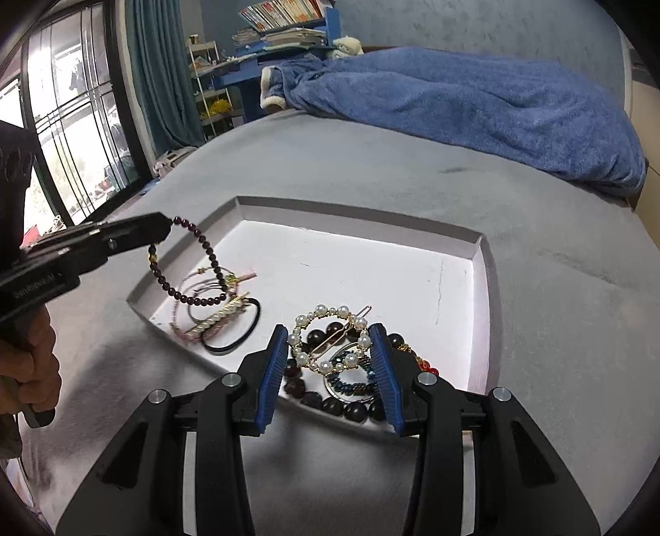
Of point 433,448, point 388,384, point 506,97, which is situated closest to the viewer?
point 433,448

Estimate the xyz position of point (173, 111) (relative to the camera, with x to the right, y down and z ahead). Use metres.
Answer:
(-1.159, -1.197, 1.372)

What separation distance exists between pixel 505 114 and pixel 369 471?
0.841 meters

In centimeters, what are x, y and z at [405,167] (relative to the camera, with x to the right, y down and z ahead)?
(14.1, -18.5, 41.4)

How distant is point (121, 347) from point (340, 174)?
0.399 metres

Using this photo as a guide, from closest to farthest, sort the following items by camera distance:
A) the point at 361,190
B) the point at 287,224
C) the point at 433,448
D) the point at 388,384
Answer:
the point at 433,448, the point at 388,384, the point at 287,224, the point at 361,190

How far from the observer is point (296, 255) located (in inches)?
10.09

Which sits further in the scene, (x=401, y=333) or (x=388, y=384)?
(x=401, y=333)

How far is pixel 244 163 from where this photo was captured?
49.4 centimetres

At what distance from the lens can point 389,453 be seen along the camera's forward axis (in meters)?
0.121

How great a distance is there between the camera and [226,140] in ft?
1.921

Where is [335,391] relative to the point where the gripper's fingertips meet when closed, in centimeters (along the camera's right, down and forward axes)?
(0.4, 4.2, 2.2)

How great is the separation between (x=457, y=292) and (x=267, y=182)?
0.345 m

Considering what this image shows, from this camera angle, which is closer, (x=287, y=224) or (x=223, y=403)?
(x=223, y=403)

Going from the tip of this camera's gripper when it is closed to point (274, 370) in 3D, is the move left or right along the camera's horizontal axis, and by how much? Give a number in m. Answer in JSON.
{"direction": "left", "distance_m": 0.021}

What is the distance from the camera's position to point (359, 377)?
15.8cm

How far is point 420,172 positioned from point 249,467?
45.0cm

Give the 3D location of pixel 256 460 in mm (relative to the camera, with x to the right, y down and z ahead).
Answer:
(-44, 119, 122)

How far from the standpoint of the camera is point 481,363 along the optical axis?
0.458 ft

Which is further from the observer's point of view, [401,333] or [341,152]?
[341,152]

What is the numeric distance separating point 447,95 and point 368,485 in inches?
32.99

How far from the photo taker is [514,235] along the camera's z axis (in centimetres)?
25.9

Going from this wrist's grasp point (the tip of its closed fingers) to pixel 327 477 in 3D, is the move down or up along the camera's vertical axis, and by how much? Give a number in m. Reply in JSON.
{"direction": "down", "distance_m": 0.086}

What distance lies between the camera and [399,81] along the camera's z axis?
2.095ft

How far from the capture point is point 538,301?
18.4cm

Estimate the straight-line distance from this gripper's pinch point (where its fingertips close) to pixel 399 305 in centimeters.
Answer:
9.2

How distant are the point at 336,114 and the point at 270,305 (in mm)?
777
